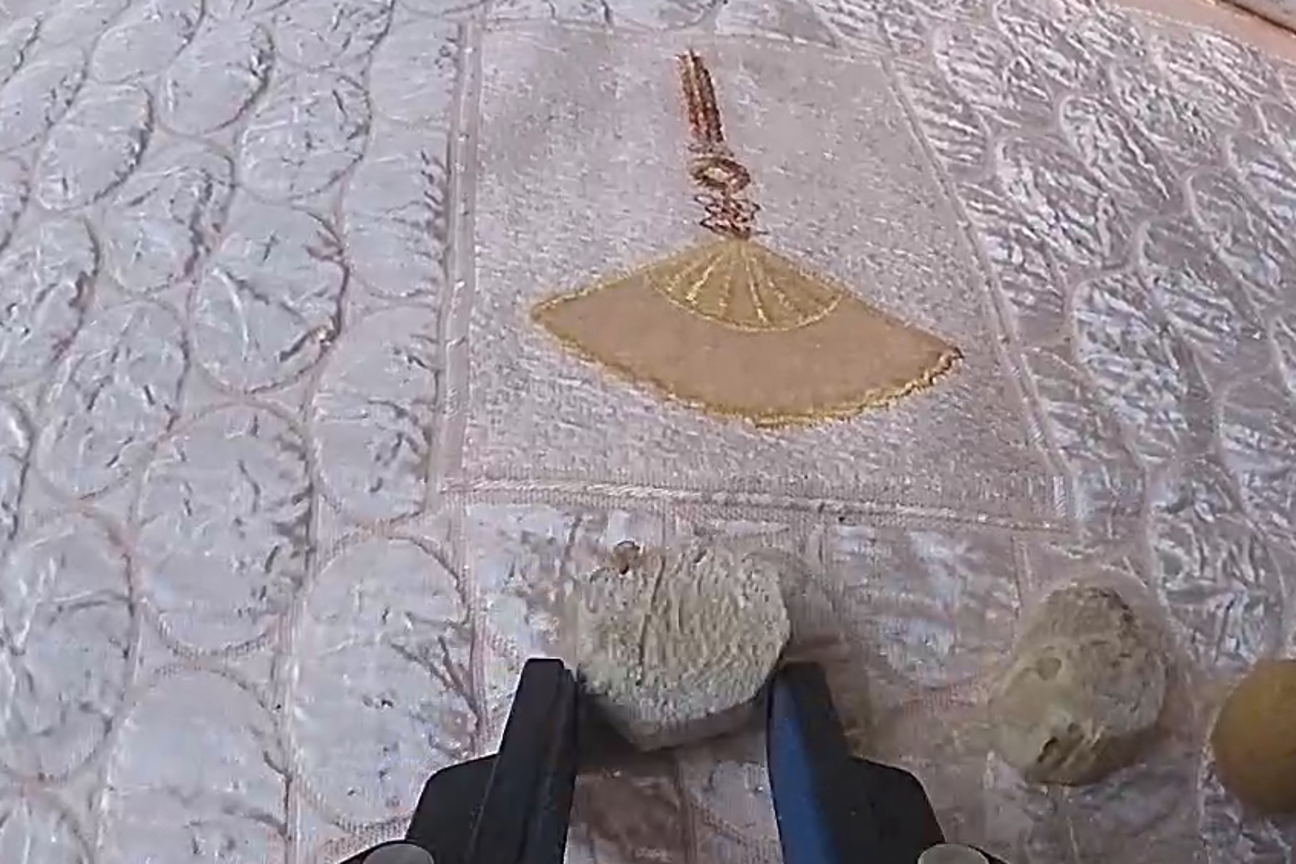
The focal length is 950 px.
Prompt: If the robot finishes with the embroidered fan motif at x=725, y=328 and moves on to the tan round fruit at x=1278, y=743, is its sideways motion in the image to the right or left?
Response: right

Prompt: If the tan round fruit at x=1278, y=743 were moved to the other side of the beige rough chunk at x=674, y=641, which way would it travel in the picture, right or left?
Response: left

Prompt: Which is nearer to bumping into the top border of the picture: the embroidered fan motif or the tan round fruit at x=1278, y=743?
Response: the embroidered fan motif

